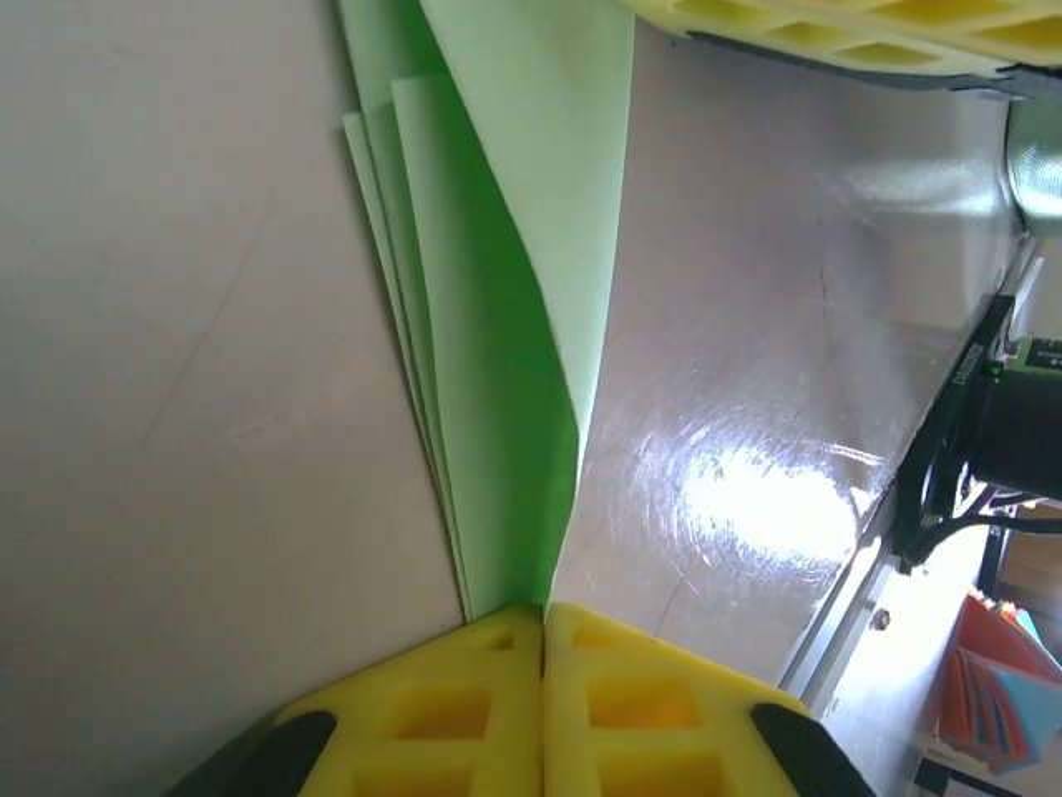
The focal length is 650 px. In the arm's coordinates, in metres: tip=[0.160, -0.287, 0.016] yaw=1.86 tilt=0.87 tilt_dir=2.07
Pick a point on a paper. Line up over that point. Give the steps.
Paper: at (515, 332)
Going straight down, the gripper lands at: (522, 629)
Gap right in the image ≈ -0.003 m
Gap up in the image ≈ 0.045 m
Image right, in the arm's axes = (cos(yaw), sin(yaw)) = (cos(1.86), sin(1.86)) = (-0.285, 0.958)
Image up, in the arm's axes = (-sin(yaw), cos(yaw)) = (-0.958, -0.285)
Move = gap right × image right + gap up × image up = -0.003 × (-0.285, 0.958) + 0.045 × (-0.958, -0.285) = (-0.042, -0.016) m
Target = tip + move = (0.160, -0.287) + (-0.042, -0.016) = (0.118, -0.303) m
Distance to move = √((-0.042)² + (-0.016)²) = 0.045 m
Already lined up (within 0.02 m)? 0.045 ≥ 0.02, so no
